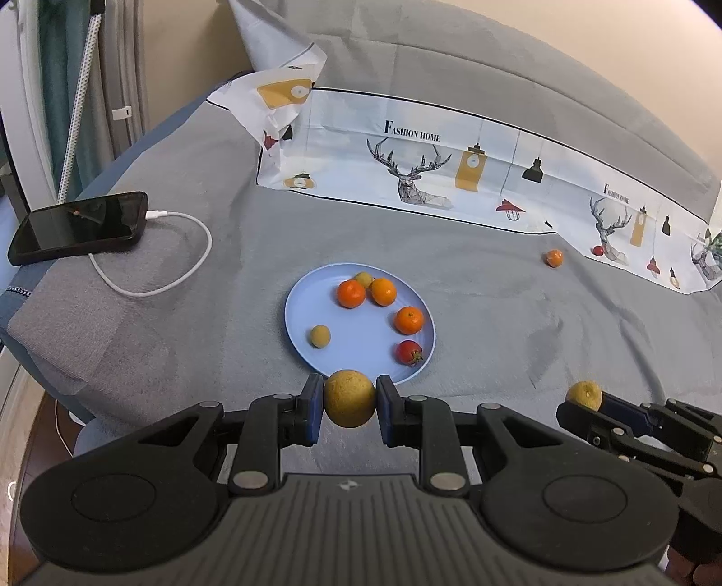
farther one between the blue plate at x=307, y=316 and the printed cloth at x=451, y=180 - the printed cloth
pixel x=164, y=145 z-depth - 36 cm
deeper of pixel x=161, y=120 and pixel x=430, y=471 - pixel x=161, y=120
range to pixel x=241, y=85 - 49 cm
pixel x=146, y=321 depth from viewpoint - 26 cm
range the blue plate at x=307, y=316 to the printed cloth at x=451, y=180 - 51 cm
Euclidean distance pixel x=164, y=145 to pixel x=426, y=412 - 45 cm
